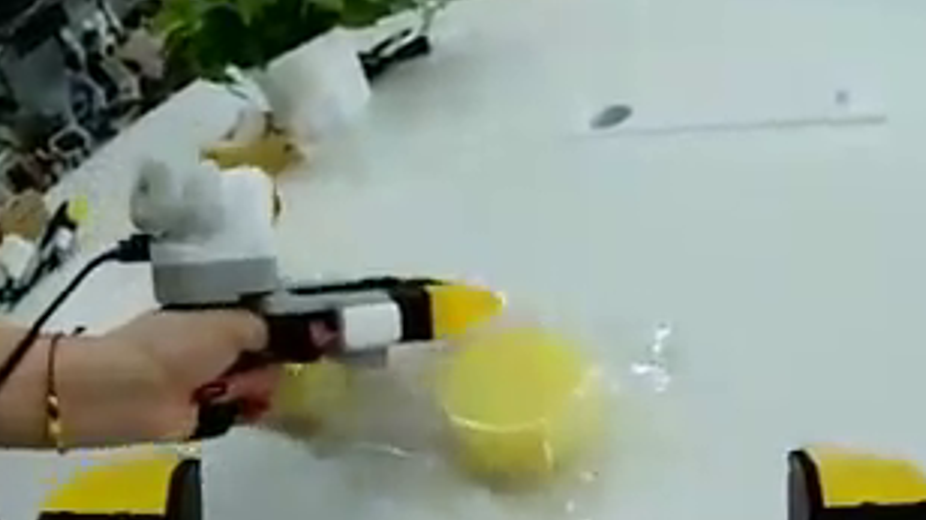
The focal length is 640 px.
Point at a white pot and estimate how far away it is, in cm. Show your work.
Position in the image: (314, 88)
Opposite edges: (272, 112), (358, 69)
Apparent size = √((358 − 272)² + (112 − 69)²) = 96 px
Actual size ≈ 13.4 cm
Depth = focal length × actual size / apparent size = 640 × 13.4 / 96 = 89.3 cm
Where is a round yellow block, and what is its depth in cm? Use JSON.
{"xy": [521, 392], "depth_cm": 29.2}
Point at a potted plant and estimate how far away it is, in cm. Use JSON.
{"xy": [266, 7], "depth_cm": 71.2}
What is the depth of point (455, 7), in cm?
126.8
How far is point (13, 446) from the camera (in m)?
0.23
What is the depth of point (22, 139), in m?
4.63
